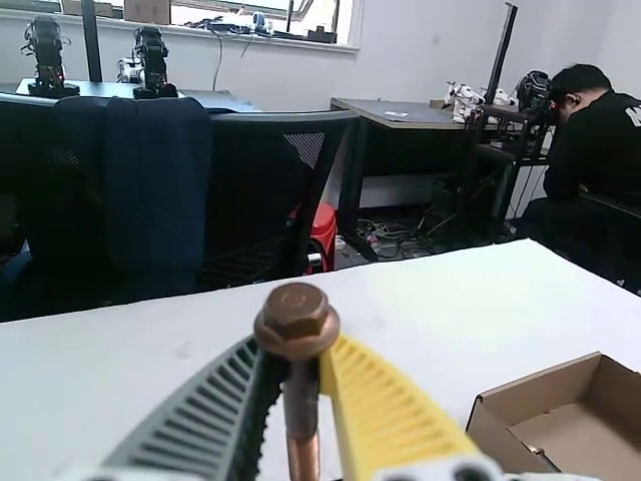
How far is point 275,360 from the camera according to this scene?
11.4 centimetres

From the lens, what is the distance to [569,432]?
444 mm

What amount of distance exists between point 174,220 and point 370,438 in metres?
0.638

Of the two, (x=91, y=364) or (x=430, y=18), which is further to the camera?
(x=430, y=18)

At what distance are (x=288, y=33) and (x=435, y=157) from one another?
3.487 ft

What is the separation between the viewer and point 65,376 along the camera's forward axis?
1.514 feet

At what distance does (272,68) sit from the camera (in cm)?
235.1

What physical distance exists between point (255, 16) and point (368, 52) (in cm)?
64.6

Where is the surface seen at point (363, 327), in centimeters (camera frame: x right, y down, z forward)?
(5.3, 10.9, 58.7)

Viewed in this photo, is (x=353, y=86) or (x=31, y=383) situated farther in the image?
(x=353, y=86)

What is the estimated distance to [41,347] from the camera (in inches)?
19.69

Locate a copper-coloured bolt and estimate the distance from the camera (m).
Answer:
[297,319], 0.109 m

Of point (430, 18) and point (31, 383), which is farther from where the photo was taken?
point (430, 18)

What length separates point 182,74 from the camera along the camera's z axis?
2198 mm

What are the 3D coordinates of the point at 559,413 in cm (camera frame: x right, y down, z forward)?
(24.4, 17.4, 46.6)

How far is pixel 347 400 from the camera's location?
3.79 inches

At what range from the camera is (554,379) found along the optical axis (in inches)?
17.63

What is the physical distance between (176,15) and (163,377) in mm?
2109
